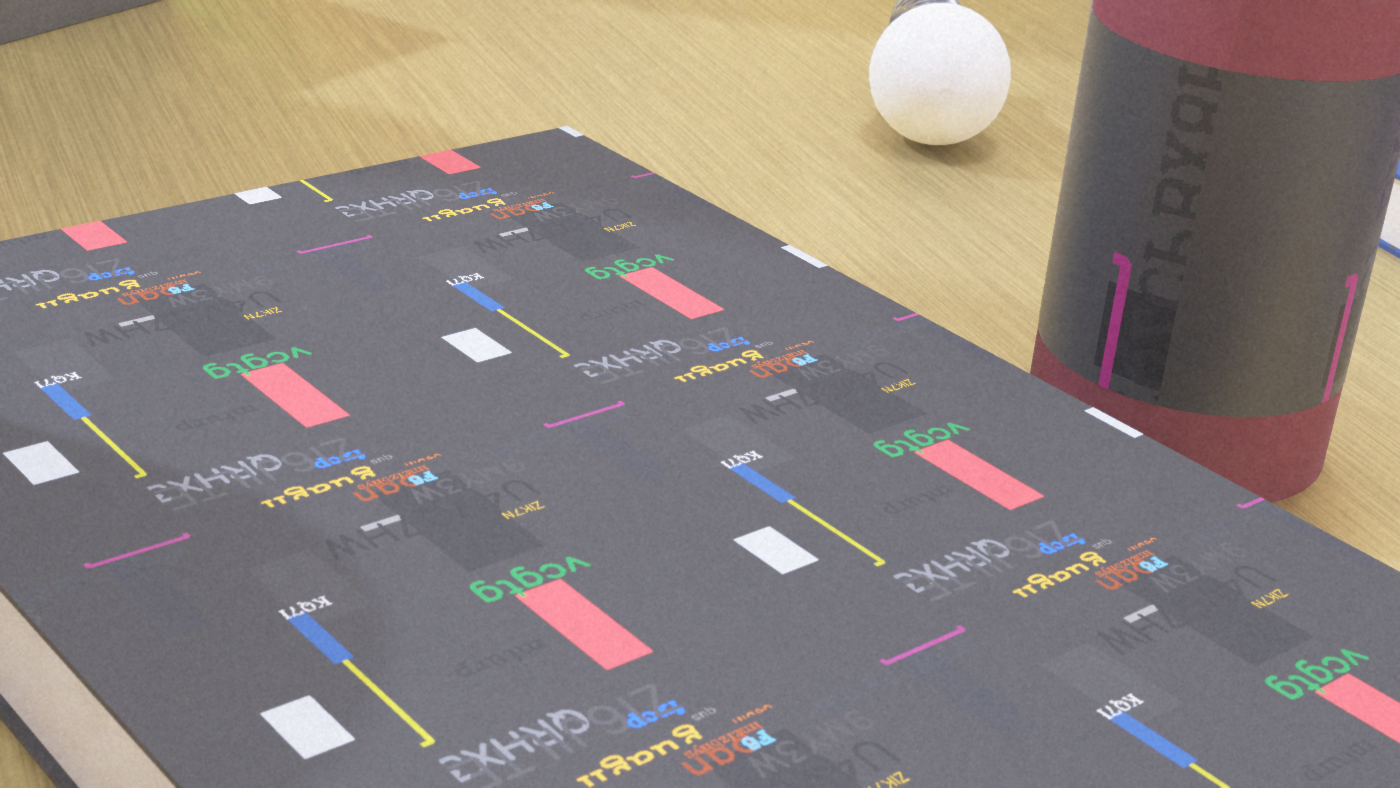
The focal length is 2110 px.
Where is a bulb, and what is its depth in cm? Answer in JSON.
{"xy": [939, 72], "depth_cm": 41.4}
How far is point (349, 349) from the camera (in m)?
0.285
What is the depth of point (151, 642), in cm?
22.2
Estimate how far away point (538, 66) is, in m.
0.456
